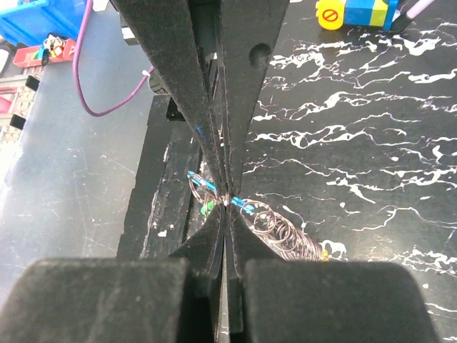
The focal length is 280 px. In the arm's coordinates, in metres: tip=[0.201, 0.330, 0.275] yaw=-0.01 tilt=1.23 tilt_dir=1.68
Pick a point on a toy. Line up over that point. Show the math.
Toy: at (378, 13)
Where the gripper would land: (290, 251)
Error right in the picture ≈ 0.155 m
Error up in the picture ≈ 0.319 m
Picture right, in the arm's axes = (cos(yaw), sin(yaw)) = (cos(-0.01), sin(-0.01)) = (1.000, -0.010)
Picture up, in the arm's axes = (-sin(yaw), cos(yaw)) = (0.010, 1.000)
Move = error right · picture right + error up · picture up = 0.155 · (1.000, -0.010) + 0.319 · (0.010, 1.000) = (0.158, 0.317) m
Goal = tip + move = (0.201, 0.330) + (0.158, 0.317) = (0.359, 0.647) m
Distance to move = √(0.158² + 0.317²) = 0.354 m
Already lined up (within 0.02 m)? 0.354 ≥ 0.02, so no
